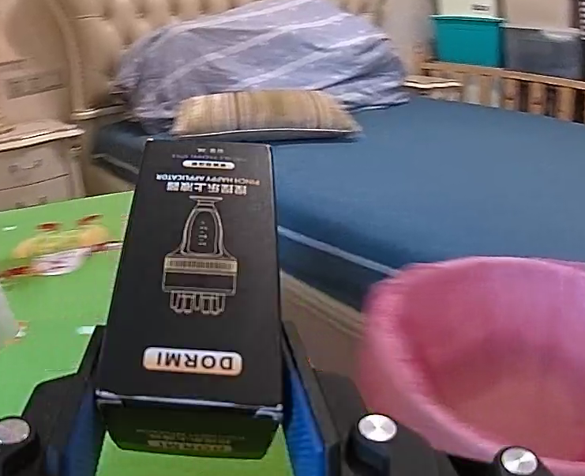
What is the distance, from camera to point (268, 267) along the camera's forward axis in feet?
0.392

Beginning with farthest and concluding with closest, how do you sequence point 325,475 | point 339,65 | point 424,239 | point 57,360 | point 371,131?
1. point 339,65
2. point 371,131
3. point 424,239
4. point 57,360
5. point 325,475

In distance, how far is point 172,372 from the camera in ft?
0.315

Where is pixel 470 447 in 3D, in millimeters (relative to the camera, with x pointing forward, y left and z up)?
(198, -84, -93)

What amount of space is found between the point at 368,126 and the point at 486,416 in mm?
1360

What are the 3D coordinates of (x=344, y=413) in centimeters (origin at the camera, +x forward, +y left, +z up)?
(9.1, -1.1, -3.4)

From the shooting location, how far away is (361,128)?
159.8cm

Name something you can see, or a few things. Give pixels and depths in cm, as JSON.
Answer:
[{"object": "pink-lined trash bin", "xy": [551, 372], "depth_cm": 36.6}, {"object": "black dormi box", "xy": [196, 275], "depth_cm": 11.2}]

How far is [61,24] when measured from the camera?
1743 mm

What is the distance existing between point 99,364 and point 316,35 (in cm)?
202.6

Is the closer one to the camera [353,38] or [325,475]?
[325,475]

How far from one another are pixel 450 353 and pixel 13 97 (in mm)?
2025

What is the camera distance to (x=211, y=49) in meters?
1.720

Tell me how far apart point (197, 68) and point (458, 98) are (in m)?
2.140

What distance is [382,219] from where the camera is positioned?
864mm

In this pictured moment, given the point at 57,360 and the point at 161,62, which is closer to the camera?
the point at 57,360

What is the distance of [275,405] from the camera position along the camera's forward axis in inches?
3.76

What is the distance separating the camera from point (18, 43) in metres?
1.703
